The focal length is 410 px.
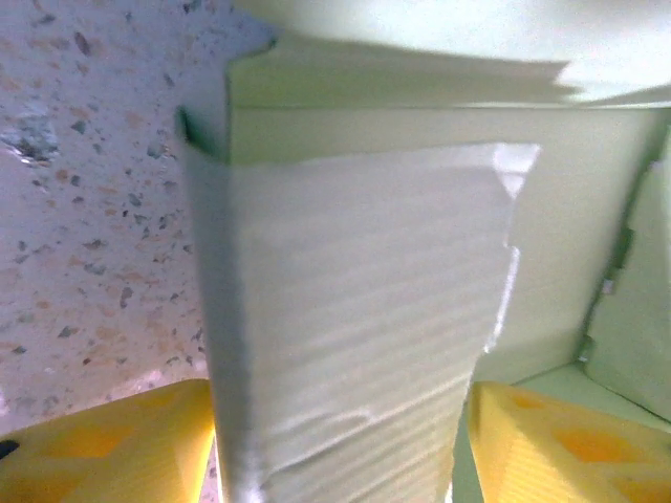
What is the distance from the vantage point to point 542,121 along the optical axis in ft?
0.359

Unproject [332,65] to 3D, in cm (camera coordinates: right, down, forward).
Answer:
(-0.1, -3.7, 8.1)

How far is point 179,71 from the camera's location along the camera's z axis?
84 millimetres

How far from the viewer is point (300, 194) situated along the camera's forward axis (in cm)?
7.6

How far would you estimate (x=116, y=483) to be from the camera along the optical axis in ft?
0.186

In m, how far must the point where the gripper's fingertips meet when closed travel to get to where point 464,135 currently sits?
0.070

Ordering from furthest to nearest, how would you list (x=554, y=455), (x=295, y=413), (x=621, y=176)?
(x=621, y=176)
(x=295, y=413)
(x=554, y=455)

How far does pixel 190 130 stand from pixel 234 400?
56 millimetres

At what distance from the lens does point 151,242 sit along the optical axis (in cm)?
9.2

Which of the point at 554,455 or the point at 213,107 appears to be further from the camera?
the point at 213,107

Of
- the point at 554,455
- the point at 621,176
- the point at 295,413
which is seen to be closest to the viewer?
the point at 554,455

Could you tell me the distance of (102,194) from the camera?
84 millimetres

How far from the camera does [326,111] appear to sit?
0.268 ft

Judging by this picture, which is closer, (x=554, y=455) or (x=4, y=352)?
(x=554, y=455)

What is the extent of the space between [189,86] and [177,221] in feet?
0.097

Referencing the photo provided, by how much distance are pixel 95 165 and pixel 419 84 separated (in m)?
0.070

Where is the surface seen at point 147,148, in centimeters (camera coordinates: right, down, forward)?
(-4.0, -2.2, 8.6)

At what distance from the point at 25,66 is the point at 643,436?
122 millimetres

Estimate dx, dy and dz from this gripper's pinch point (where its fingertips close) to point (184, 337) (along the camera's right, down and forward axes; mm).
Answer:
(-39, -12, 10)

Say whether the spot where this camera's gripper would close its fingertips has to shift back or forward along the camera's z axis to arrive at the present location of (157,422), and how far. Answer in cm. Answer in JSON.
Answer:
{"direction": "back", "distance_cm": 2.3}

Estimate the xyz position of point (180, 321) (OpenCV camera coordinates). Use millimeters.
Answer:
(-38, 17, 101)

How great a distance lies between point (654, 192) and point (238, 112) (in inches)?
5.46

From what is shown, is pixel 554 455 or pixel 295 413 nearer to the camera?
pixel 554 455

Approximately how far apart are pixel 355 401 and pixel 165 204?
6.1 cm

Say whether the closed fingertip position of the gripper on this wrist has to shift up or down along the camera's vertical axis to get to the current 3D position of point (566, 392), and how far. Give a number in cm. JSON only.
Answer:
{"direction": "down", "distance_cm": 2.3}

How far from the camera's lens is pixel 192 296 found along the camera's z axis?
3.95 inches

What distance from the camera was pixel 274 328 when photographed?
0.076 m
